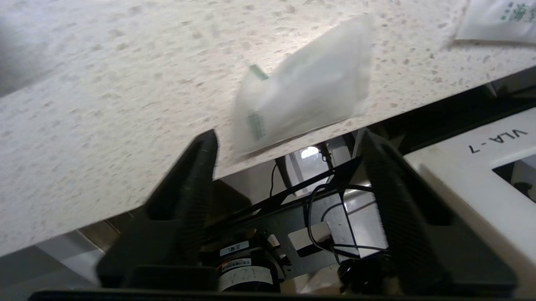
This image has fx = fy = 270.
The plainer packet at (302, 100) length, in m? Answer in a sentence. The longest side of the plainer packet at (302, 100) is approximately 0.095 meters.
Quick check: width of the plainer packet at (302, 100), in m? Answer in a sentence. To fit around the plainer packet at (302, 100), the fingers should spread 0.052 meters.
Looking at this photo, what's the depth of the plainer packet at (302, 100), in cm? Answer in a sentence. In this image, the depth of the plainer packet at (302, 100) is roughly 17.2 centimeters.
